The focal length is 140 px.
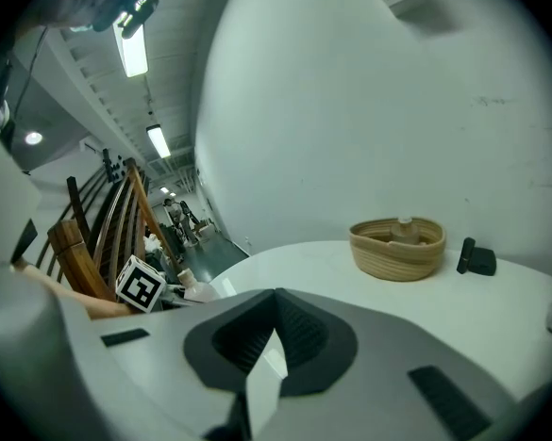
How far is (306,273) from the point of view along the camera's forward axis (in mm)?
386

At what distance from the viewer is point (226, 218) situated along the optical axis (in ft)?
7.56

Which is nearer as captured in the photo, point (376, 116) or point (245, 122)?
point (376, 116)

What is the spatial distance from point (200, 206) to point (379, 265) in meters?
4.58

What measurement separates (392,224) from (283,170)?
1.594ft

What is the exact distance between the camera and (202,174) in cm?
269.3

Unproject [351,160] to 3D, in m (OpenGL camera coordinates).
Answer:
(0.218, 0.172, -0.366)

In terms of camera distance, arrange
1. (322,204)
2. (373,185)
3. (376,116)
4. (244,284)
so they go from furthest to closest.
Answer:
(322,204), (244,284), (373,185), (376,116)

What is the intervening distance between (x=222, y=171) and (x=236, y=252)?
1.63 meters

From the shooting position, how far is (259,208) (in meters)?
1.04

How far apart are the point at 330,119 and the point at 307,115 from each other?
9.5 cm

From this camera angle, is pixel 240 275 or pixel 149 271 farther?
pixel 240 275

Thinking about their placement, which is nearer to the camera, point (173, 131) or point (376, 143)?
point (376, 143)

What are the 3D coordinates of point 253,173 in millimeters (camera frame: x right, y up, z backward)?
(-149, 310, -906)

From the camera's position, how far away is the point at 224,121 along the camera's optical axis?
0.93 metres

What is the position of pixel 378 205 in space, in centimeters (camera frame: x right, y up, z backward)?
(29.2, 4.0, -35.4)

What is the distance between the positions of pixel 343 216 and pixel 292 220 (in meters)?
0.32

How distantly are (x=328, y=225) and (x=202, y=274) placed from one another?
2277 mm

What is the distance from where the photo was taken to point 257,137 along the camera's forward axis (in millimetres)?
691

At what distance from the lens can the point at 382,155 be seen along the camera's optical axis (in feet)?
0.95

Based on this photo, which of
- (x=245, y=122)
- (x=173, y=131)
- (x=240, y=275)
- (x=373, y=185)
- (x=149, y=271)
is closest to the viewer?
(x=149, y=271)

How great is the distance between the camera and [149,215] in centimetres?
199.5

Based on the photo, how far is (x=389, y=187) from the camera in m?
0.31
